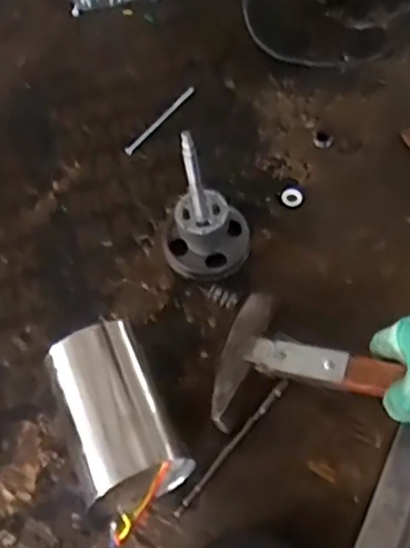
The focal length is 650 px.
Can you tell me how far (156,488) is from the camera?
58.6 centimetres

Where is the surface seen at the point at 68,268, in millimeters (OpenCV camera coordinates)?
(-146, -7, 706)

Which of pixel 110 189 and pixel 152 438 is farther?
pixel 110 189

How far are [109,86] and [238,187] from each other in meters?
0.24

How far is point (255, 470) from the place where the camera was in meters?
0.59

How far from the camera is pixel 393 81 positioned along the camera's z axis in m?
0.78

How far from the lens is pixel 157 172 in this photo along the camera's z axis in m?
0.76

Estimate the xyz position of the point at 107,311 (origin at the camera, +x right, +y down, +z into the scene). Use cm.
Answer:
(-9.9, 3.8, 67.4)

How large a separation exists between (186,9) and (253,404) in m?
0.57

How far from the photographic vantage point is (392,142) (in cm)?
73.0

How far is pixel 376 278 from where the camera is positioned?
2.135ft

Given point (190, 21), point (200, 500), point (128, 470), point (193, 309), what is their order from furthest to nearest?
point (190, 21) > point (193, 309) > point (200, 500) > point (128, 470)

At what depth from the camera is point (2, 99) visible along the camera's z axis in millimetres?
834

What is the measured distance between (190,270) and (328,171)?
199 mm

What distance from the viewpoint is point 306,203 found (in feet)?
2.33

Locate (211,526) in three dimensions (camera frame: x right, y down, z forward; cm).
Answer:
(0.6, 20.8, 56.7)

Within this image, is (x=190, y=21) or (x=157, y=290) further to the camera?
(x=190, y=21)

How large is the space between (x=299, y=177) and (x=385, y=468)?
1.038 ft

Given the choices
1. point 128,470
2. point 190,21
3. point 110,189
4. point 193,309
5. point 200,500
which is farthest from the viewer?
point 190,21

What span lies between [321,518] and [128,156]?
44.3cm

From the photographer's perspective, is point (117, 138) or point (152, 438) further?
point (117, 138)

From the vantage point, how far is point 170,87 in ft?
2.72

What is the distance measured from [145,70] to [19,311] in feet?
1.21
